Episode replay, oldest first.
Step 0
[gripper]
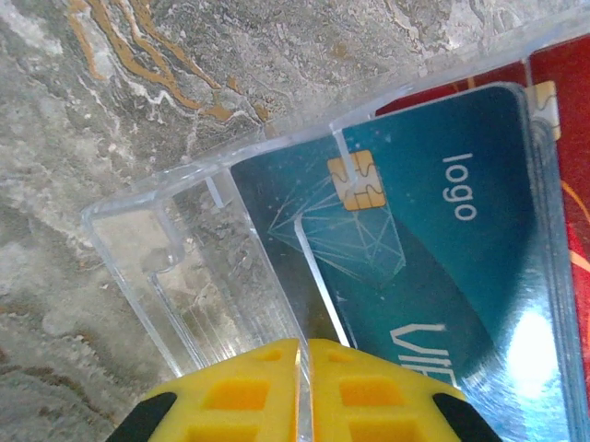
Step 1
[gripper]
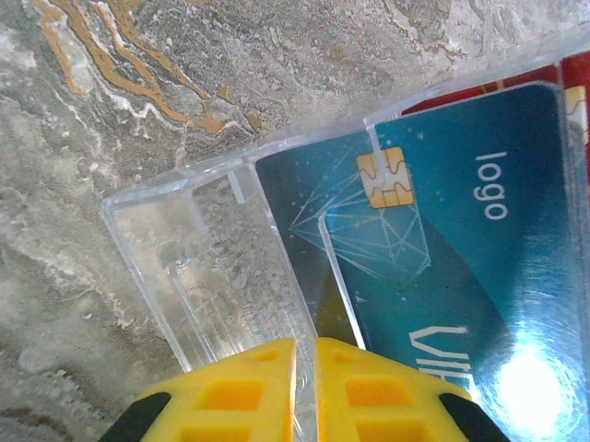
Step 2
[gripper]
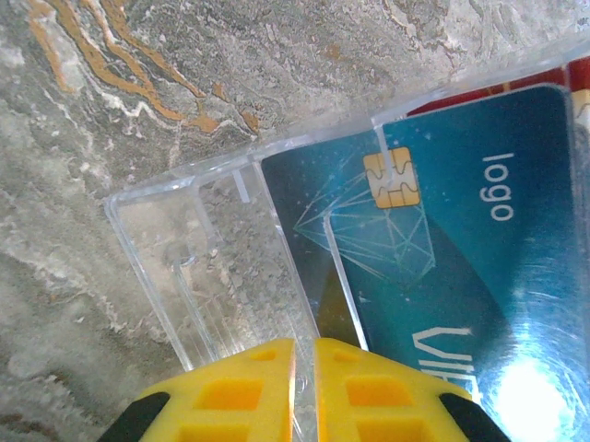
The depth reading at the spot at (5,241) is 3 inches.
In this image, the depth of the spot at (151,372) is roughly 3 inches.
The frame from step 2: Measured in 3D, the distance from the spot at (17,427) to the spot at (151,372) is 1 inch.
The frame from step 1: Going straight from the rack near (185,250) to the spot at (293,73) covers 3 inches.
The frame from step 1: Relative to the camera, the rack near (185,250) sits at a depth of 4 inches.
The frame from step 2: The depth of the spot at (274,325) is 4 inches.
